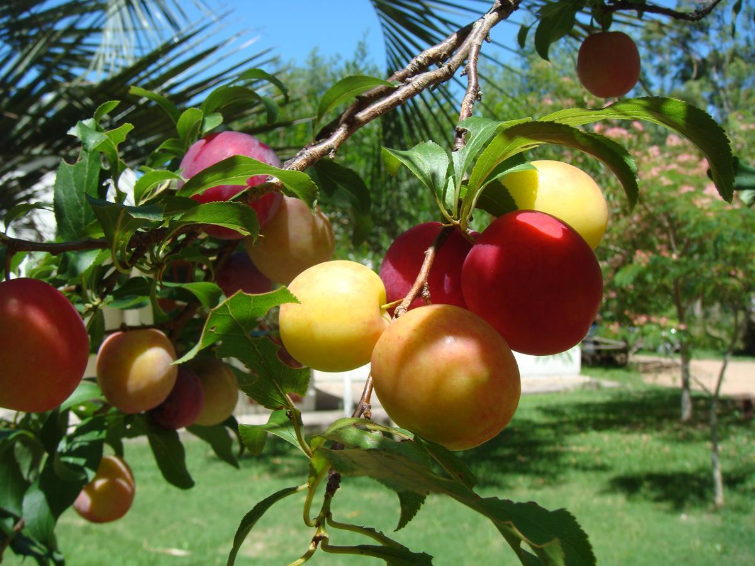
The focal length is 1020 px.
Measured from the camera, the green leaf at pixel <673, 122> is 30.8cm away.
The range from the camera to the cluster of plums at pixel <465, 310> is 29.9cm.
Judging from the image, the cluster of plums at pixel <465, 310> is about 9.8cm long.
